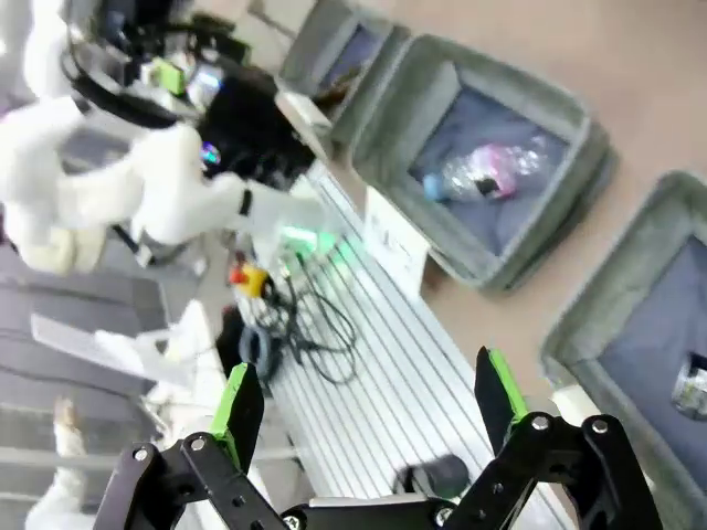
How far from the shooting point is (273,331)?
937 millimetres

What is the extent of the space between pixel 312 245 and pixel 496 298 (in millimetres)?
525

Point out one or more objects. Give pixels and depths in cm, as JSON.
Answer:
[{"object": "bin", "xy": [513, 76], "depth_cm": 39.8}, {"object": "bottle", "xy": [485, 172], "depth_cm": 43.0}]

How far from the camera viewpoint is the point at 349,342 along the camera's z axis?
79.6cm

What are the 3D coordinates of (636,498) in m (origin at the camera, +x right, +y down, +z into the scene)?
(0.064, 0.051, 0.064)

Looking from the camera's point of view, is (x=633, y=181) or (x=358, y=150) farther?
(x=358, y=150)

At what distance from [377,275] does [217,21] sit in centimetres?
54.6

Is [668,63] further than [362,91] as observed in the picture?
No

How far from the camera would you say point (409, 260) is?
47.1 cm

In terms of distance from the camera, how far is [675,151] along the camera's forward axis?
0.316 m

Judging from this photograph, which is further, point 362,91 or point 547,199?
point 362,91

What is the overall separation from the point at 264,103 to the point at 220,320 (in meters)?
1.180

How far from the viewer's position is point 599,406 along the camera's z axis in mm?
322

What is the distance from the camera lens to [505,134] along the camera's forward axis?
18.56 inches

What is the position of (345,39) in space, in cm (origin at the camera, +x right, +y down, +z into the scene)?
(-1.8, -49.1, 74.6)

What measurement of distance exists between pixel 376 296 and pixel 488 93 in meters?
0.432

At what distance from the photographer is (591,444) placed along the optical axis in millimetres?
84

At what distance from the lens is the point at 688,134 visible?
304 mm
